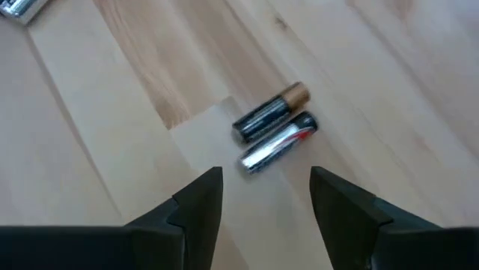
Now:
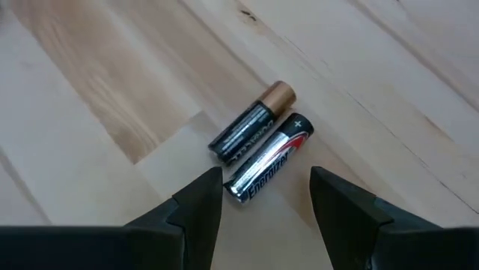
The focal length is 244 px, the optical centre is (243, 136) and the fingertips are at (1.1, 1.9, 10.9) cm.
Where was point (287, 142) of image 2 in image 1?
[295, 133]
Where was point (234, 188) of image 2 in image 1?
[246, 161]
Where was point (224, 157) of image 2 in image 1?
[245, 134]
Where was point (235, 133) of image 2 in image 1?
[256, 117]
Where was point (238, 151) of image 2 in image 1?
[257, 131]
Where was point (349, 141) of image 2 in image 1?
[346, 140]
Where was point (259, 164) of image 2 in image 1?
[269, 146]
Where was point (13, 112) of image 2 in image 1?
[74, 70]
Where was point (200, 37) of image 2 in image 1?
[239, 35]
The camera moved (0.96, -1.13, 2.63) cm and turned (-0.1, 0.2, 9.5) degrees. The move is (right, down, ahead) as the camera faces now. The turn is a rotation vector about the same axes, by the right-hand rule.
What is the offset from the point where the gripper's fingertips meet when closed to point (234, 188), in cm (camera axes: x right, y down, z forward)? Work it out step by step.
In image 1: (246, 161)
Lens distortion: small
Without the rotation = (246, 161) rotated by (0.1, -0.2, -9.5) degrees = (249, 160)
Disparity in y = 160 − 188 = -28 px
Pixels from centre = 160 − 136 = 24 px
Depth = (focal length × move down − pixels from centre × move ahead) / disparity = (244 × (-1.13) − 24 × 2.63) / (-28) = (-275.72 − 63.12) / (-28) = -338.84 / (-28) = 12.1 cm
Right of the camera = (x − centre x) × depth / focal length = (234 − 243) × 12.1 / 244 = -0.4 cm
Down from the camera = (y − centre y) × depth / focal length = (188 − 136) × 12.1 / 244 = 2.6 cm
Offset = (right, down, depth) − fingertips = (-0.4, 2.6, 12.1) − (1.1, 1.9, 10.9) = (-1.5, 0.7, 1.2) cm
If I closed now, would that point be between the fingertips? maybe
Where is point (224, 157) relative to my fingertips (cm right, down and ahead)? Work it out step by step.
In image 1: (245, 134)
Lens distortion: small
Without the rotation = (245, 134) rotated by (0.1, -0.2, -9.5) degrees = (244, 133)
Disparity in y = 133 − 157 = -24 px
Pixels from centre = 133 − 136 = -3 px
Depth = (focal length × move down − pixels from centre × move ahead) / disparity = (244 × (-1.13) − (-3) × 2.63) / (-24) = (-275.72 − (-7.89)) / (-24) = -267.83 / (-24) = 11.2 cm
Right of the camera = (x − centre x) × depth / focal length = (224 − 243) × 11.2 / 244 = -0.9 cm
Down from the camera = (y − centre y) × depth / focal length = (157 − 136) × 11.2 / 244 = 1.0 cm
Offset = (right, down, depth) − fingertips = (-0.9, 1.0, 11.2) − (1.1, 1.9, 10.9) = (-2.0, -0.9, 0.3) cm
If I closed now, would that point be between the fingertips? maybe
